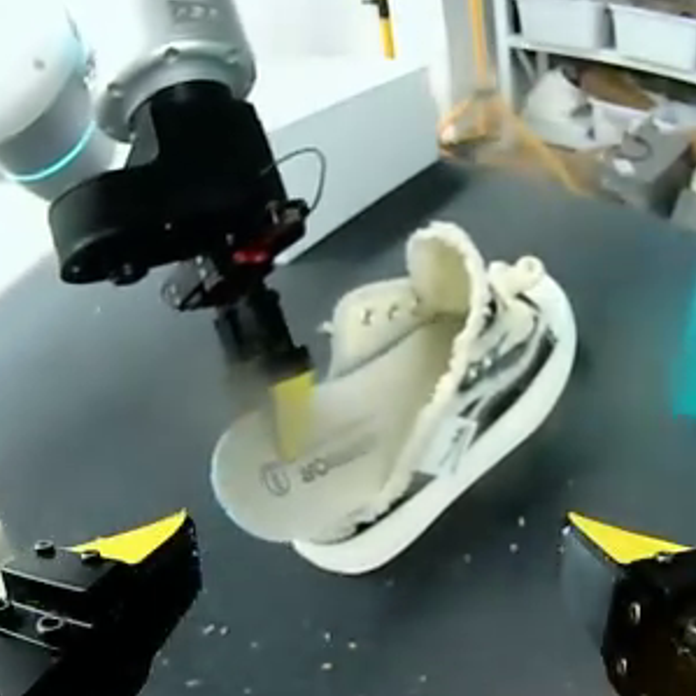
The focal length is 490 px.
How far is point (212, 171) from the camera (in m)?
0.20
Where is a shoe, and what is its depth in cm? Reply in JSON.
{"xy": [382, 462], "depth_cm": 25.2}
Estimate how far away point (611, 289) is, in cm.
41.1
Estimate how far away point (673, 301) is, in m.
0.39
